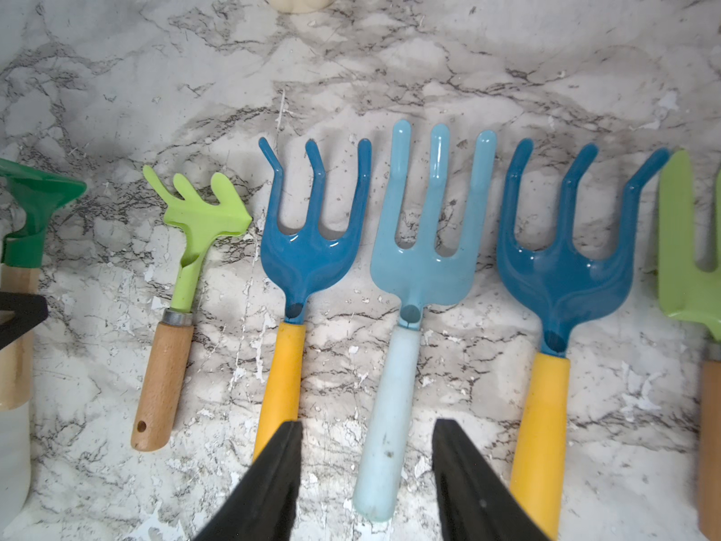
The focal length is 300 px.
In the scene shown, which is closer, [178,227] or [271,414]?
[271,414]

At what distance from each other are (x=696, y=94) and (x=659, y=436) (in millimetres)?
181

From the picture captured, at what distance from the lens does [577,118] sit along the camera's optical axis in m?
0.184

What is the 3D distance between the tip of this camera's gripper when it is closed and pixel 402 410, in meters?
0.085

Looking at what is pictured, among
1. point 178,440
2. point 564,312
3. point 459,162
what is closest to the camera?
point 564,312

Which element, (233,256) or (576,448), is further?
(233,256)

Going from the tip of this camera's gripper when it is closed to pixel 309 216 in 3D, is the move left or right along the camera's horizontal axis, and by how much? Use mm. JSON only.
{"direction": "left", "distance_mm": 35}

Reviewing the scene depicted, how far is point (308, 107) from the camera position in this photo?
21.6 centimetres

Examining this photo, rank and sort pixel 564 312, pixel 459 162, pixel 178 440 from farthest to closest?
pixel 178 440 > pixel 459 162 > pixel 564 312

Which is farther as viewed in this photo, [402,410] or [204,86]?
[204,86]

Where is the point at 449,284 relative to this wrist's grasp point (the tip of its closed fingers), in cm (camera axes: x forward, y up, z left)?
(8.6, 4.3, -5.3)

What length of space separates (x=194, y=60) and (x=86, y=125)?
10.8 centimetres

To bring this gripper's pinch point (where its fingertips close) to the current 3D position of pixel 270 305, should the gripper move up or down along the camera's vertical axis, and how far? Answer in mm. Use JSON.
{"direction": "up", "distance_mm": 27}

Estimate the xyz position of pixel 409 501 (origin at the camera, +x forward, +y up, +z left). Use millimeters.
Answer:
(188, -133, -30)

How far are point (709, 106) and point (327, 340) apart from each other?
0.846 feet

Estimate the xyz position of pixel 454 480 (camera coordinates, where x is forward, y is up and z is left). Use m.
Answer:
(0.079, -0.051, -0.024)

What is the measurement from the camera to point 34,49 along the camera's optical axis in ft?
0.869

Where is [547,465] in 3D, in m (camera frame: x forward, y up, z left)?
(0.158, -0.094, -0.096)

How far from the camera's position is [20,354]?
0.190m

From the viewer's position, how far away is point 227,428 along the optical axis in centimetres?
21.4

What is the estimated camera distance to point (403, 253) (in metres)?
0.191

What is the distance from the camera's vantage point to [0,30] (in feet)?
0.897

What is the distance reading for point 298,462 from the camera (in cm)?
9.4

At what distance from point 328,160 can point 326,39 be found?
0.083m

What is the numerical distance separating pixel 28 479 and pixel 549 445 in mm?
370

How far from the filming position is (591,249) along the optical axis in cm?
17.8

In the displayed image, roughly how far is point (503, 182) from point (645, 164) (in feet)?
0.225
